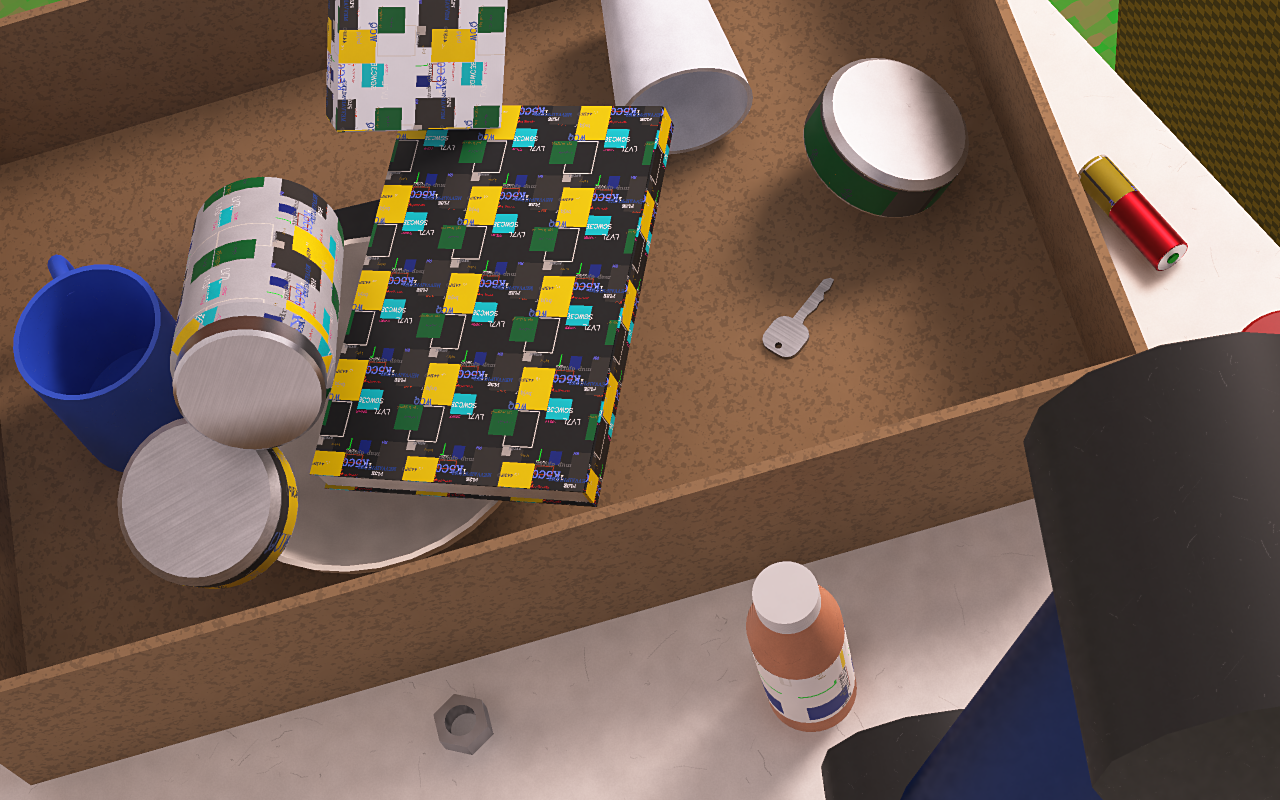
The span of the can @ column 885, row 138 from edge to edge is 3.3 in.
The distance of the bottle @ column 800, row 648 from the battery @ column 1132, row 213 is about 13.1 in.
The camera is separated from the can @ column 885, row 138 by 45.1 in.
